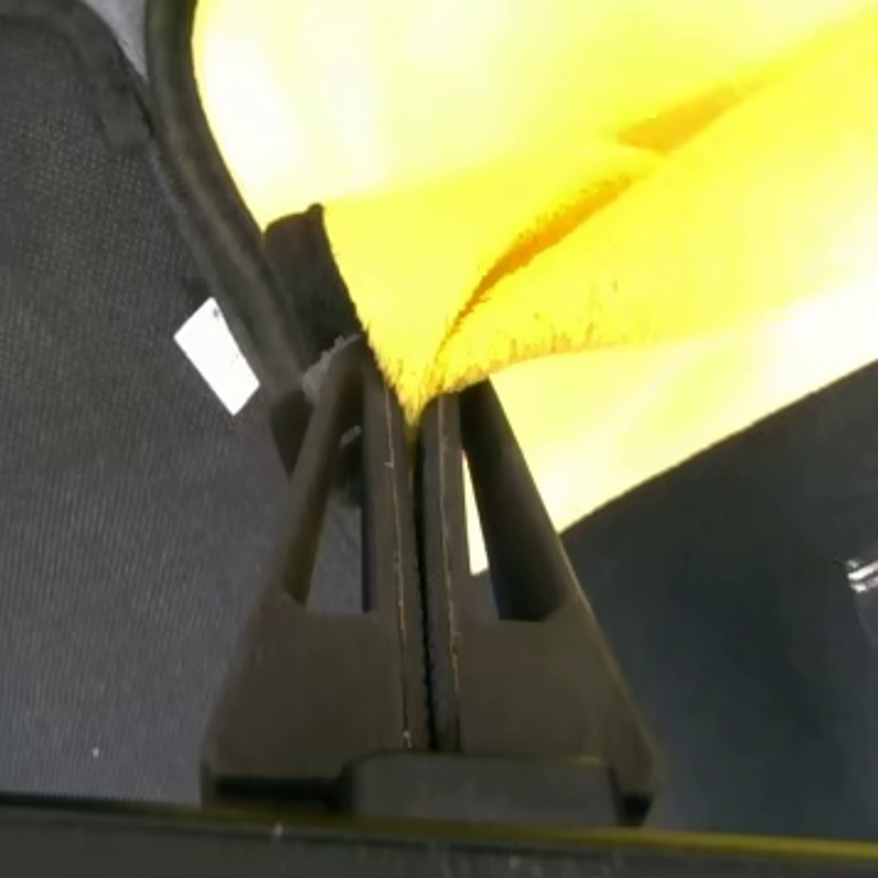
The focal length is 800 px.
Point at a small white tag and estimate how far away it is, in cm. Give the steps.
Location: (207, 343)
Edges: (192, 317), (250, 394)
Apparent size = √((250 − 192)² + (394 − 317)²) = 96 px
Actual size ≈ 2.3 cm
Distance = focal length × actual size / apparent size = 800 × 2.3 / 96 = 19.2 cm
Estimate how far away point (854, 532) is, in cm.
21.9
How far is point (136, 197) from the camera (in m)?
0.18
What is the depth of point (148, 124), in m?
0.18
